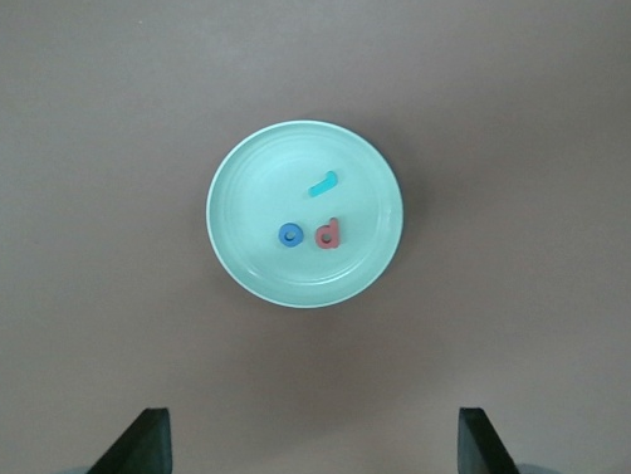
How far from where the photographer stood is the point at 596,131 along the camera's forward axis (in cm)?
49.5

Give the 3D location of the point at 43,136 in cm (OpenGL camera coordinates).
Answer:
(-26.6, 9.9, -49.1)

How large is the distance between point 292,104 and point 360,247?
0.163 meters

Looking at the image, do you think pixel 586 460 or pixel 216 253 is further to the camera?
pixel 586 460

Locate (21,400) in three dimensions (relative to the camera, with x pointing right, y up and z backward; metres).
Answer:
(-0.337, -0.188, -0.580)

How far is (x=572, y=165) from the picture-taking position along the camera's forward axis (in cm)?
50.6

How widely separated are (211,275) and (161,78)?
207 millimetres

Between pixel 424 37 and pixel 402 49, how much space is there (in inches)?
0.94

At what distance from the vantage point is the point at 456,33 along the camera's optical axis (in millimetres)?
465

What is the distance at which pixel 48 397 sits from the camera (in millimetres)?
580

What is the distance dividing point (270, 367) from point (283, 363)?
15mm

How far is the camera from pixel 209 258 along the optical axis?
0.532 metres

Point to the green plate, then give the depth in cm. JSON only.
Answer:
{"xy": [268, 267], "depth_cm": 52.7}

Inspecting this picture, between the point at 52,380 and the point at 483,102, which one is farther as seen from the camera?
the point at 52,380

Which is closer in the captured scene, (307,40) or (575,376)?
(307,40)

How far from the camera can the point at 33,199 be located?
1.671 ft

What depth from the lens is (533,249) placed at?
0.534 m

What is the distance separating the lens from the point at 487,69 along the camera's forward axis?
0.476 metres
